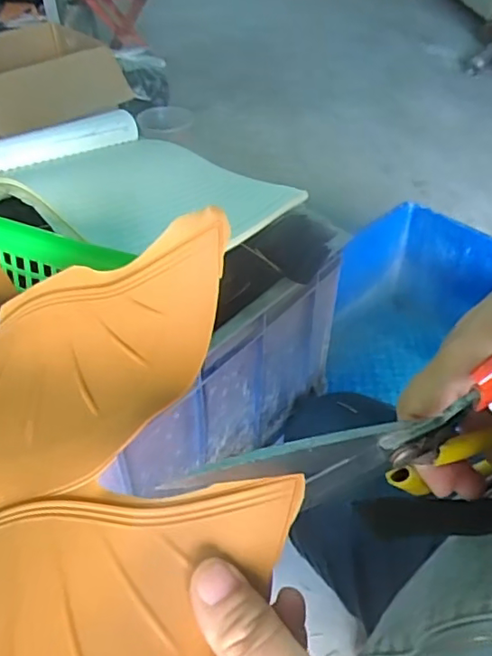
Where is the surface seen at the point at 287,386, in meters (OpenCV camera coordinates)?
(0.046, 0.064, 0.631)

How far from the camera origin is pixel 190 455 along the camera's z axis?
519 millimetres

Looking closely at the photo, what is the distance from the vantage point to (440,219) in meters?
1.091

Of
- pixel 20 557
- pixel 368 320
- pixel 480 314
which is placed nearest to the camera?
pixel 20 557

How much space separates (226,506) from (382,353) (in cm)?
101.0

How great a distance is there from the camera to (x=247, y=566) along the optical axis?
0.201 metres

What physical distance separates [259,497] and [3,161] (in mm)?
455

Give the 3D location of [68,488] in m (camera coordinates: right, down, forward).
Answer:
(-0.064, 0.058, 0.208)

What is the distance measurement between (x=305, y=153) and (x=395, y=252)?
2.758 ft

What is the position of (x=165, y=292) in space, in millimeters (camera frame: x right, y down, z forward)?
(-36, -16, 253)

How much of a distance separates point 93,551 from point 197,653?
47 millimetres

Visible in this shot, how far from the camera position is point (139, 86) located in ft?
6.015

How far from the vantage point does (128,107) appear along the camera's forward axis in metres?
1.730

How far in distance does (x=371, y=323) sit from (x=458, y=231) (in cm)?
25.5

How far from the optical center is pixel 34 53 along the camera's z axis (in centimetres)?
179.2

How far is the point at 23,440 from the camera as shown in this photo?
229mm

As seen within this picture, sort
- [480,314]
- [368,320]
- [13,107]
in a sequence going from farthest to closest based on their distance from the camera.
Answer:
[13,107] > [368,320] > [480,314]

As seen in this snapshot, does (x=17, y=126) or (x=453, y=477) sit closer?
(x=453, y=477)

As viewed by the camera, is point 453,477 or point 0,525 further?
point 453,477

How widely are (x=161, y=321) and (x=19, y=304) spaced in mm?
75

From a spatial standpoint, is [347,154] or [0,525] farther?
[347,154]

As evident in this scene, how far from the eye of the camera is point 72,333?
0.855 feet

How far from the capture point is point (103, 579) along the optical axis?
0.192 meters
